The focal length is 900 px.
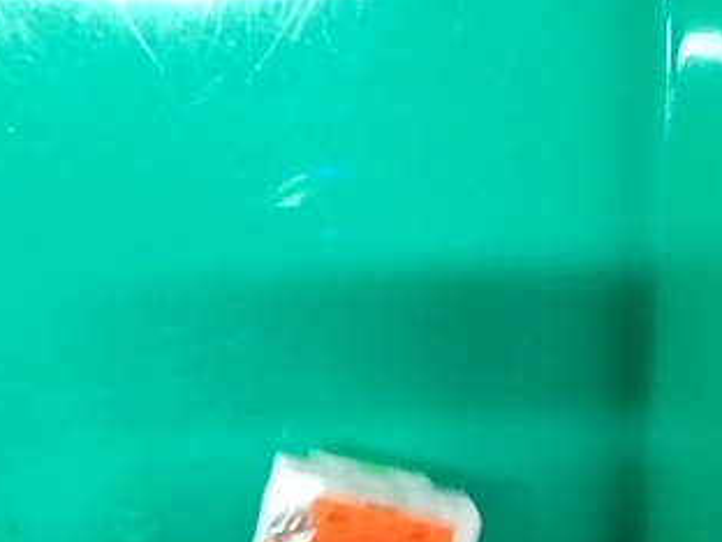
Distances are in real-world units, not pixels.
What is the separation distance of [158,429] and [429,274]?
0.06m

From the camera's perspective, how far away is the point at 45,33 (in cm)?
17.0

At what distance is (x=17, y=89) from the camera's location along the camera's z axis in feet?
0.56

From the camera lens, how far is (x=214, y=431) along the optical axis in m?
0.18

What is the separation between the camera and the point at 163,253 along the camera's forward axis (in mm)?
176

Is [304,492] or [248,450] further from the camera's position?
[248,450]

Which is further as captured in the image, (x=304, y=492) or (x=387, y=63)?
(x=387, y=63)

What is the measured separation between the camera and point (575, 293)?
17.8 centimetres

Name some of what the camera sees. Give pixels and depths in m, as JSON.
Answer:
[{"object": "tray floor", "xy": [350, 156], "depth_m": 0.174}]

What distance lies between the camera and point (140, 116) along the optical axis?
0.17 meters

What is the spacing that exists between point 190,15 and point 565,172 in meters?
0.08

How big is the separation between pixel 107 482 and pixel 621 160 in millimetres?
121

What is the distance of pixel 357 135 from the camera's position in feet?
0.57

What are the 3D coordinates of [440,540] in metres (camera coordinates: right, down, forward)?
(0.013, 0.045, 0.144)

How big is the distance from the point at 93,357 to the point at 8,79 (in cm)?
5.4

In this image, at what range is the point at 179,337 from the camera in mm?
178

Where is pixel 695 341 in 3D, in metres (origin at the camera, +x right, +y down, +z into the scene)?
(0.065, 0.014, 0.170)
